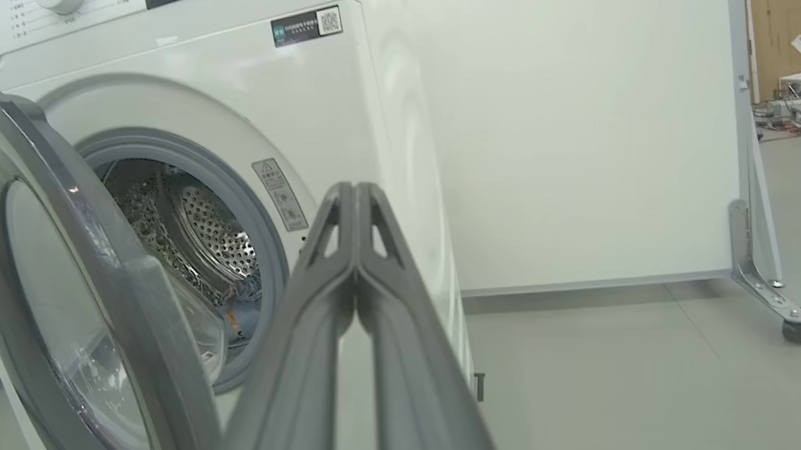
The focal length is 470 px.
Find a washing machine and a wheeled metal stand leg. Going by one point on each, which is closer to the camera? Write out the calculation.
Washing machine: pixel (158, 80), depth ≈ 44.7 cm
Wheeled metal stand leg: pixel (799, 322), depth ≈ 80.5 cm
Depths: 44.7 < 80.5
Closer to the camera: washing machine
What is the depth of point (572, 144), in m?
0.977
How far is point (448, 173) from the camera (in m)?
1.057
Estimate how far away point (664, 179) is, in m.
0.950
